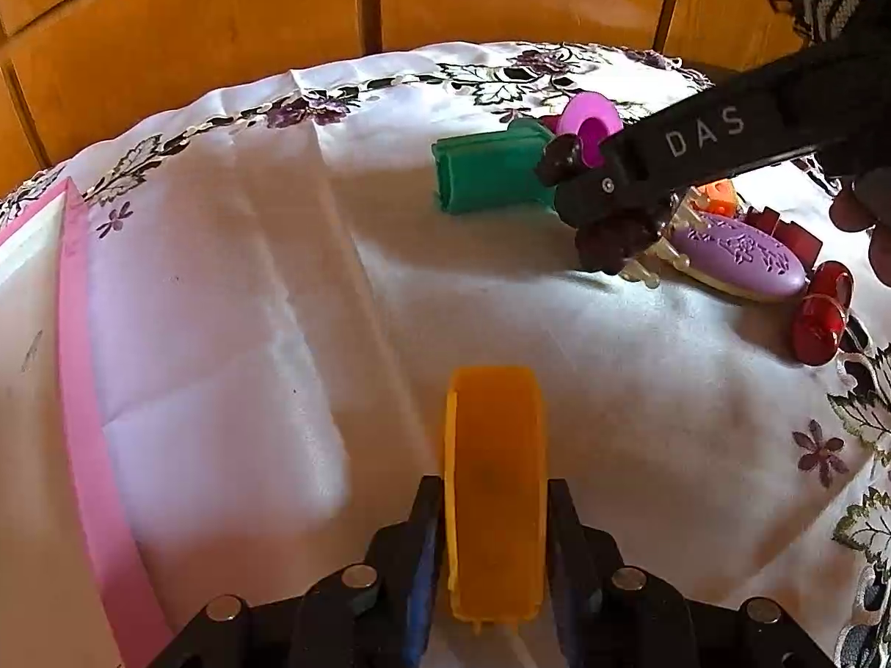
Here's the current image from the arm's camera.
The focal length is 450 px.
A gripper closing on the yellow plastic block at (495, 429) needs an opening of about 2.3 cm.
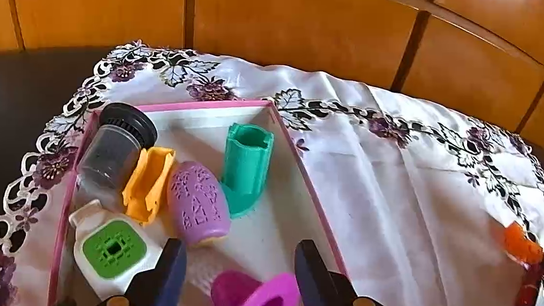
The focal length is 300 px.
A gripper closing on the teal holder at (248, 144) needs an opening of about 3.4 cm.
